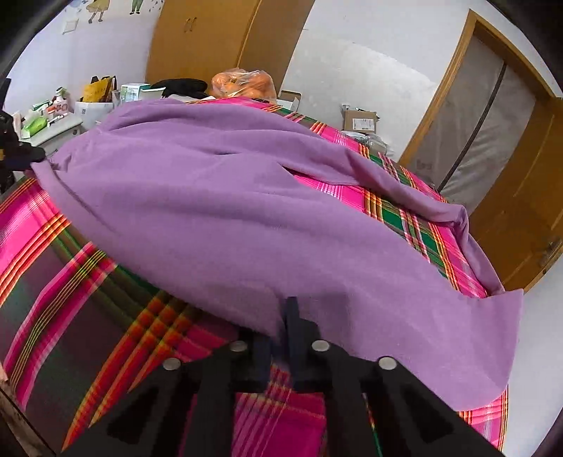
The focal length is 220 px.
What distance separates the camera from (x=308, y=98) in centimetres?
119.8

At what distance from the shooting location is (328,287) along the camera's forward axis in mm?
135

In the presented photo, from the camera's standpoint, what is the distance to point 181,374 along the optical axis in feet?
0.207

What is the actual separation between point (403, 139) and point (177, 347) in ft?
4.875

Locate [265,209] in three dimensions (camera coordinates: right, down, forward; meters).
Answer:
(-0.010, -0.026, 0.150)

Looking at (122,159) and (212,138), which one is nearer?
(122,159)

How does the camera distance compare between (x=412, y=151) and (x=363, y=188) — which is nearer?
(x=363, y=188)

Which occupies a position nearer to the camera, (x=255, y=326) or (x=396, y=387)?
(x=396, y=387)

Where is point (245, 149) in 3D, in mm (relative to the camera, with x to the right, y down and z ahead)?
(-38, -111, 226)

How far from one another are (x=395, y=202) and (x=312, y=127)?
0.999 ft

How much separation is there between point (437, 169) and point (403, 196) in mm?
1512

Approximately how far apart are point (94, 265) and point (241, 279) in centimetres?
10.9

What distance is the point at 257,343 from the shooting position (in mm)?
89

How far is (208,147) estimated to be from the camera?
20.7 cm

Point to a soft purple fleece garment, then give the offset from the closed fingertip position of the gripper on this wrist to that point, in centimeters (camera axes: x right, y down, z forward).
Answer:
[218, 211], offset (-4.2, -6.1, 1.2)

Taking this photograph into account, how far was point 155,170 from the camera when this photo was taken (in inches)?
6.39

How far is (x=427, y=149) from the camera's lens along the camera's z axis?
120.9 cm

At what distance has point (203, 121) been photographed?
256mm
